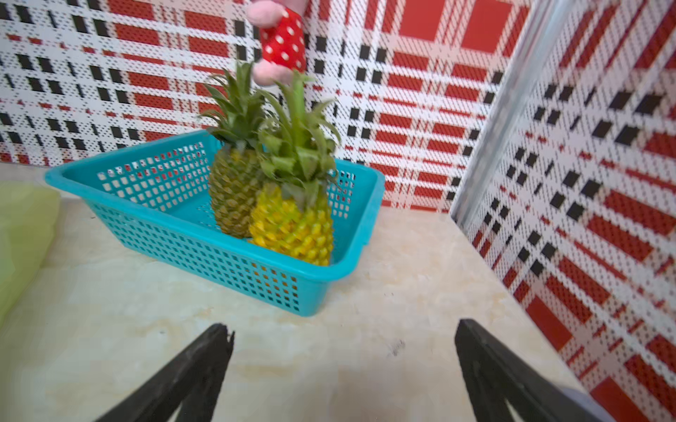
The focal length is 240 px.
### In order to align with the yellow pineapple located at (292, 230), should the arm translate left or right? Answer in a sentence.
The side of the gripper that the yellow pineapple located at (292, 230) is on is the left.

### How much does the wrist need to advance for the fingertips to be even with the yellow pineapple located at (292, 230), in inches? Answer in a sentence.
The along-axis distance from the fingertips to the yellow pineapple located at (292, 230) works out to 5.6 inches.

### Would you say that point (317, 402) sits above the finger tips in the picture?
No.

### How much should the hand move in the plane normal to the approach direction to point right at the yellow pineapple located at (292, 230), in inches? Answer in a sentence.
To center the yellow pineapple located at (292, 230) on the tool axis, the gripper moves 2.0 inches left and 1.5 inches down.

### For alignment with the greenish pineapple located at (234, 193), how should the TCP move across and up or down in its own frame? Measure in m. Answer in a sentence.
To line the gripper up with the greenish pineapple located at (234, 193) in its own frame, it should move 0.149 metres left and 0.042 metres down.

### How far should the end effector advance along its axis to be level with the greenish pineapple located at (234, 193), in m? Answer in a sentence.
Ignoring sideways offset, the greenish pineapple located at (234, 193) is ahead of the fingertips along the tool axis by 0.237 metres.

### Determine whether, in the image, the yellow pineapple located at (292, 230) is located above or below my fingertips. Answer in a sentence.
In the image, the yellow pineapple located at (292, 230) is above the fingertips.

